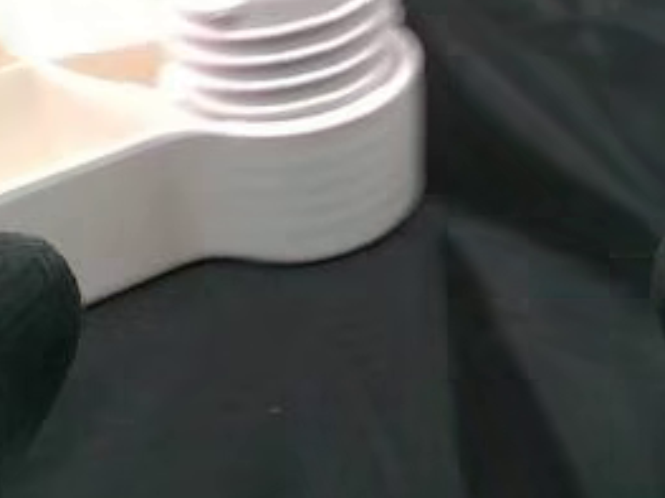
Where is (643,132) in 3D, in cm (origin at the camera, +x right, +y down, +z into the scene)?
(7.8, -3.0, 25.7)

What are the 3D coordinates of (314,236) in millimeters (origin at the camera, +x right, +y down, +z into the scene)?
(-4, -3, 224)

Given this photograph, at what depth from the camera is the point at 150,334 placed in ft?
0.720

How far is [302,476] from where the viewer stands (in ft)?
0.613

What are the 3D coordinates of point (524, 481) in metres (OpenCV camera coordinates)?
(0.033, 0.039, 0.180)

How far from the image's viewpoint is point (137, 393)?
0.206 m

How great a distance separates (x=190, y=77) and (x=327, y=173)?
0.114 feet

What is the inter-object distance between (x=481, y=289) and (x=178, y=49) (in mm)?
82

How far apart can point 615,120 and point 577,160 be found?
21 millimetres

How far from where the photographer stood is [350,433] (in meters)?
0.193

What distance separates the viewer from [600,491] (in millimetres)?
177

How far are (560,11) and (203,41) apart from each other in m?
0.153

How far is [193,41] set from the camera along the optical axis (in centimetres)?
20.3

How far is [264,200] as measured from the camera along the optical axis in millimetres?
217

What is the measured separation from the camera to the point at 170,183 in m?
0.214

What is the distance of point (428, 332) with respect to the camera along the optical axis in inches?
8.35

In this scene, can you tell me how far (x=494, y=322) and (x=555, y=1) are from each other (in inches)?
5.82
